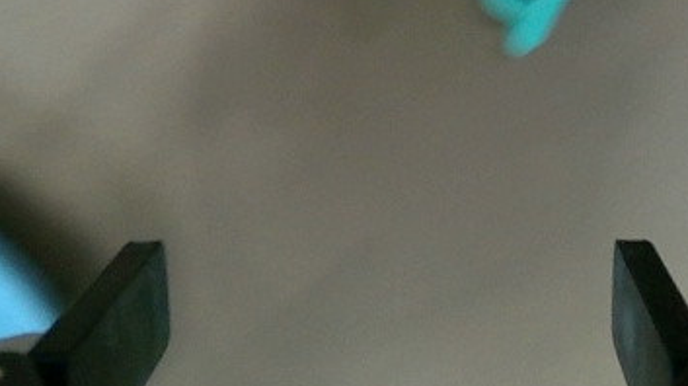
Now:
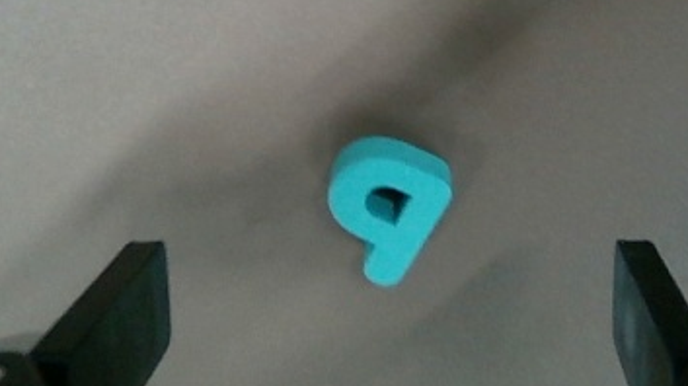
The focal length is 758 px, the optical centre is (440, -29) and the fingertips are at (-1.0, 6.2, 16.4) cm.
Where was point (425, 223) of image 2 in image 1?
out of view
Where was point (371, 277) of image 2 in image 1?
[510, 51]
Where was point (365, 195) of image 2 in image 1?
out of view
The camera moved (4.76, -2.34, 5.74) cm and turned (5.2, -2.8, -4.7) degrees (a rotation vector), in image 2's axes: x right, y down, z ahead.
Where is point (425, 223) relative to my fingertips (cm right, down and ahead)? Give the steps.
Same point in image 1: out of view, so can't triangulate
Depth by eye ≈ 16.9 cm
Right of the camera = (x - centre x) * depth / focal length = (425 - 440) * 16.9 / 758 = -0.3 cm
Down from the camera = (y - centre y) * depth / focal length = (223 - (-29)) * 16.9 / 758 = 5.6 cm
From the fingertips = (right, down, depth) - fingertips = (-0.3, 5.6, 16.9) - (-1.0, 6.2, 16.4) = (0.7, -0.6, 0.5) cm
Between the fingers? maybe
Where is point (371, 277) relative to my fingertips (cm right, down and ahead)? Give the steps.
Same point in image 1: (510, 51)
Lens distortion: small
Corrected for the turn = (510, 51) rotated by (-5.2, 2.8, 4.7) degrees = (539, 129)
Parallax in x = 539 - 371 = 168 px
Pixels from centre = 539 - 440 = 99 px
Depth = (focal length * move right - pixels from centre * move ahead) / parallax = (758 * 4.76 - 99 * 5.74) / 168 = (3608.08 - 568.26) / 168 = 3039.82 / 168 = 18.1 cm
Right of the camera = (x - centre x) * depth / focal length = (371 - 440) * 18.1 / 758 = -1.6 cm
Down from the camera = (y - centre y) * depth / focal length = (277 - (-29)) * 18.1 / 758 = 7.3 cm
From the fingertips = (right, down, depth) - fingertips = (-1.6, 7.3, 18.1) - (-1.0, 6.2, 16.4) = (-0.6, 1.1, 1.7) cm
Between the fingers? no
